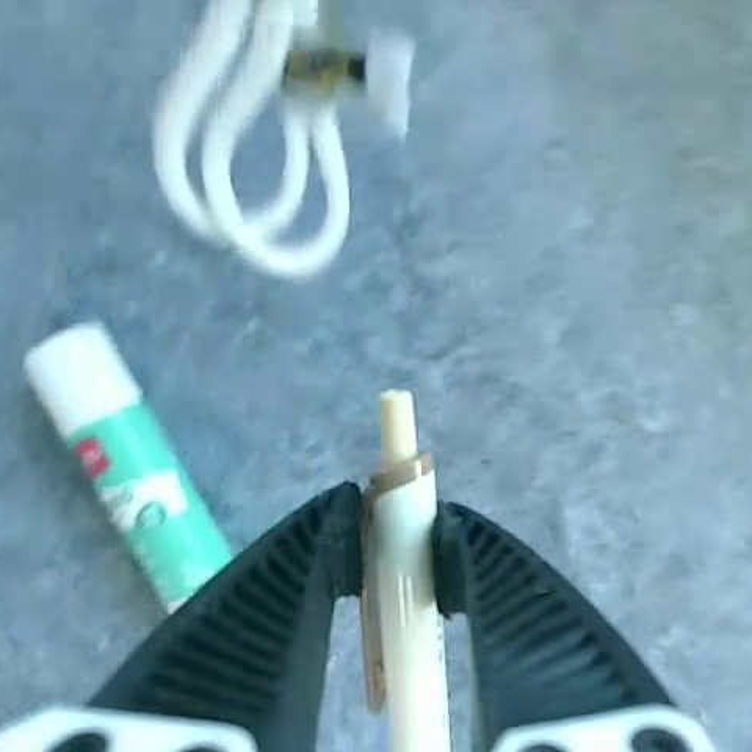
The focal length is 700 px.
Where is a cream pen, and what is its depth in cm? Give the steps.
Location: (406, 588)
Endpoints: (364, 574), (432, 570)
Size in pixels = √((432 − 364)² + (574 − 570)²) = 68 px
True size ≈ 1.2 cm
Distance = focal length × true size ÷ size in pixels = 700 × 1.2 ÷ 68 = 12.4 cm
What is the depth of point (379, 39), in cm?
21.0
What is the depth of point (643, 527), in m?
0.216
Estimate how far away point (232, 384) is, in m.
0.195
